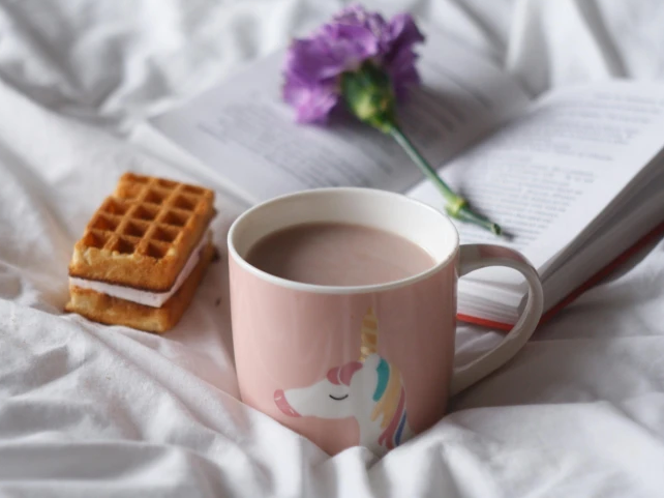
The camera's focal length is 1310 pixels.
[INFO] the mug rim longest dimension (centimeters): 8.3
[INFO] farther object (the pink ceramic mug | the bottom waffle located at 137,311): bottom waffle
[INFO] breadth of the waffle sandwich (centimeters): 5.5
